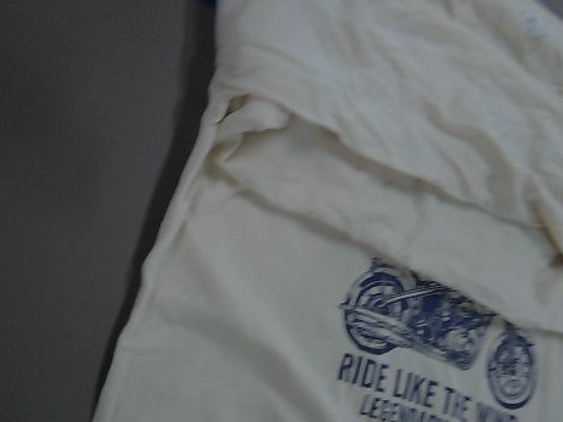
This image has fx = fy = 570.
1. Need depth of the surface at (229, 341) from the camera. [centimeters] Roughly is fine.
29 centimeters
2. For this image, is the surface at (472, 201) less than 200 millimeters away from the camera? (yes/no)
No
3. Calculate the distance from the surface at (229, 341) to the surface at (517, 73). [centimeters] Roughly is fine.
27 centimeters
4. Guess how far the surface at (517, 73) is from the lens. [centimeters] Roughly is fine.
40 centimeters
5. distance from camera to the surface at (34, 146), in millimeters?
249 millimeters
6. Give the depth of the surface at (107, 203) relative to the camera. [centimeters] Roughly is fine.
26 centimeters
